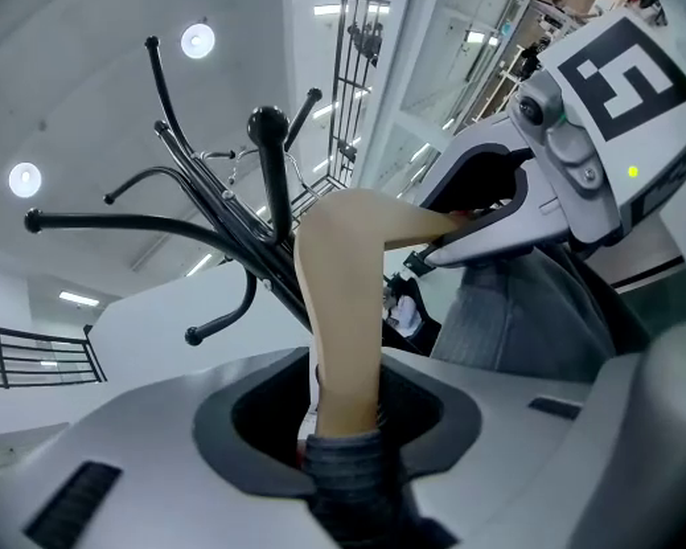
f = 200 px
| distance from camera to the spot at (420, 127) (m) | 2.47 |
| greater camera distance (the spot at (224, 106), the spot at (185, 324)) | spot at (224, 106) |
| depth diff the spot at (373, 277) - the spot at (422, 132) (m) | -2.43 |
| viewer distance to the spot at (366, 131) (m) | 3.10 |
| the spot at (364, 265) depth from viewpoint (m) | 0.10 |
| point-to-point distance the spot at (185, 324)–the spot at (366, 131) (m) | 4.07 |
